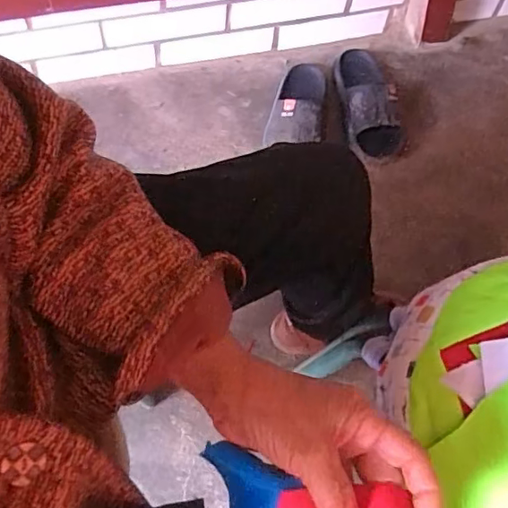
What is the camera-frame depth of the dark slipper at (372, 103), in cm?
100.7
